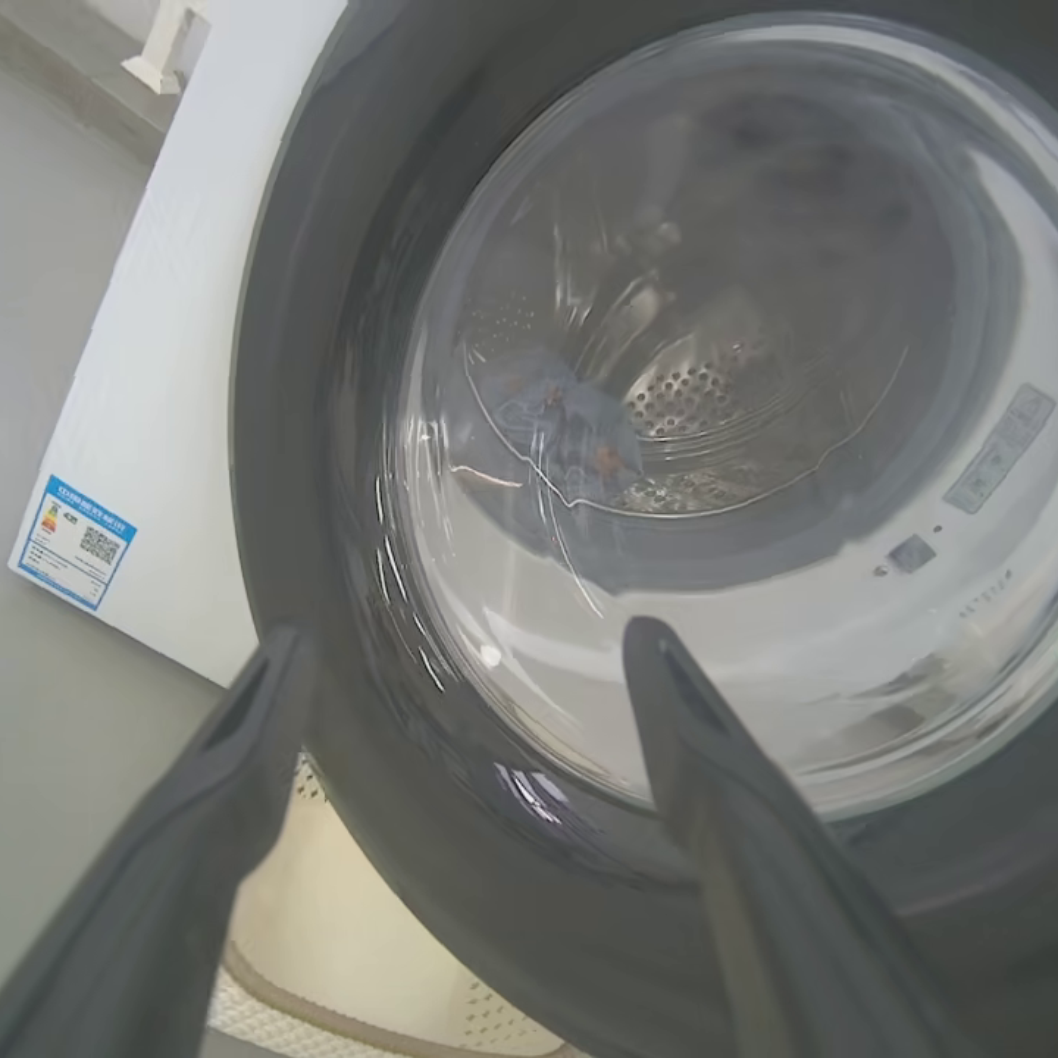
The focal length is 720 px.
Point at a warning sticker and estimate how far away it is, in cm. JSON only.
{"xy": [81, 538], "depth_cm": 51.5}
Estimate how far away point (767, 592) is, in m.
0.493
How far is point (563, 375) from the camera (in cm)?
43.3
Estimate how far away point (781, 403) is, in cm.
42.7
